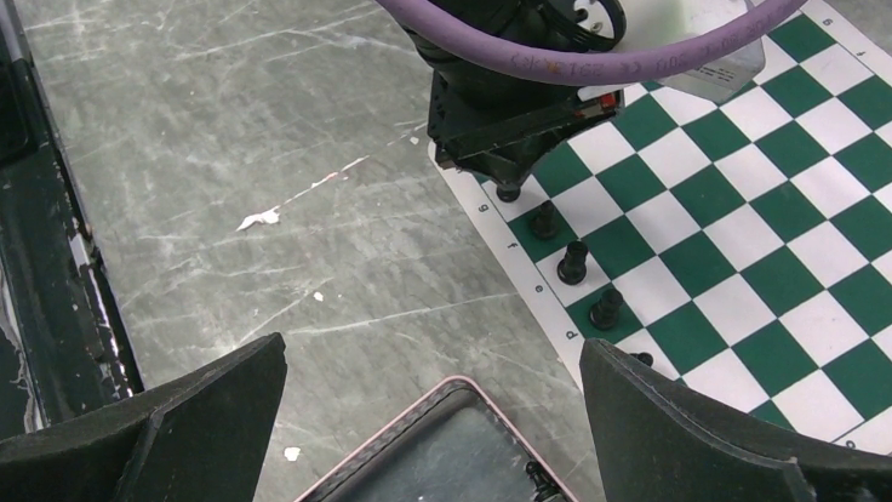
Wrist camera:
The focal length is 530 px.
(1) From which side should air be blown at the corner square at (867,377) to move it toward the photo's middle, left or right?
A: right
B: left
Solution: A
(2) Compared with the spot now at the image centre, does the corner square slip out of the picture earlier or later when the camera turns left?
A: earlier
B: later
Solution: A
